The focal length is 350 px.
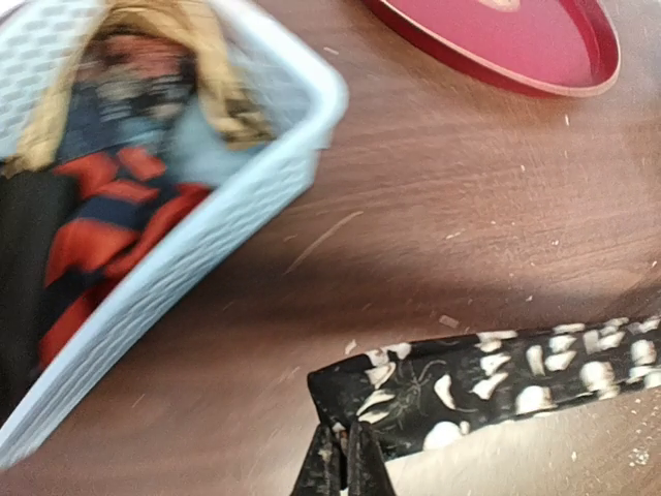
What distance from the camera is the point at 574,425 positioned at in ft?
0.64

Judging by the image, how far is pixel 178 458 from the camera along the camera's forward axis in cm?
16.8

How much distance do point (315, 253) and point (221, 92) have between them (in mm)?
101

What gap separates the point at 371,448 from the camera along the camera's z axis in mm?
75

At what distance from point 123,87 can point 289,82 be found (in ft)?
0.34

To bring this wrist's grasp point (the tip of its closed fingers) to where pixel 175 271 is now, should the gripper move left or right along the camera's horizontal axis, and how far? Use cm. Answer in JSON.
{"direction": "left", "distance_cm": 7.1}

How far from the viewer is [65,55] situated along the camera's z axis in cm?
12.5

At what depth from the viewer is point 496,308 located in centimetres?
20.1

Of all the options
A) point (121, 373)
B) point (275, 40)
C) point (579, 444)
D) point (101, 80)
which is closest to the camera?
point (275, 40)

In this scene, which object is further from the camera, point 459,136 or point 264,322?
point 459,136

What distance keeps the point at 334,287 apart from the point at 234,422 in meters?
0.10

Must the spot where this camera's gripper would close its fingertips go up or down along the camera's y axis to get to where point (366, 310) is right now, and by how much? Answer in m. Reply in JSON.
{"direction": "up", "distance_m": 0.023}

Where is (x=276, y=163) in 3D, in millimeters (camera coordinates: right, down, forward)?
(-22, -33, 117)

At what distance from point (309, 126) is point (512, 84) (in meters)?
0.19

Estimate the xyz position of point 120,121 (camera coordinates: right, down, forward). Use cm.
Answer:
(-11.9, -7.4, 15.3)

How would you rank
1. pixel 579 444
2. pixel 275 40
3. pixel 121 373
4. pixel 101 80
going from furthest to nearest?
pixel 579 444, pixel 121 373, pixel 101 80, pixel 275 40

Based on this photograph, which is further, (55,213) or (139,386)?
(139,386)

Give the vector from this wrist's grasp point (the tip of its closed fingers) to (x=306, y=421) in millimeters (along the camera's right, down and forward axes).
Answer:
(-20, 39, 86)

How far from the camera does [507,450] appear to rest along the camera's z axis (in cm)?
18.7

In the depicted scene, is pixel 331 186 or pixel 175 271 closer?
pixel 175 271

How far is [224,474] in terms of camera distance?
6.67 inches

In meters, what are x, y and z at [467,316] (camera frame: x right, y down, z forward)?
(0.077, 0.036, 0.199)

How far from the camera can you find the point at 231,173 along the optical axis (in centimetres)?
19.1

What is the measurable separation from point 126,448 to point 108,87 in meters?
0.21

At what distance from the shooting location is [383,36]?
227 mm

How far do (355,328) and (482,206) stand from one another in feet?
0.37

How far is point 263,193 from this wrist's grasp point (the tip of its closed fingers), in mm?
102
